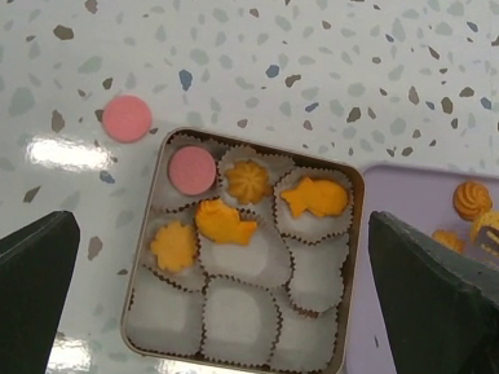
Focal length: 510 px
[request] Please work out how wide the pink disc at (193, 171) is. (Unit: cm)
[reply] 4.3cm.
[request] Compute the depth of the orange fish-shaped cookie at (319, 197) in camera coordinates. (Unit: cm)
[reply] 47.2cm.
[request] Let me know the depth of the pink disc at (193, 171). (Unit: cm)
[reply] 45.2cm.
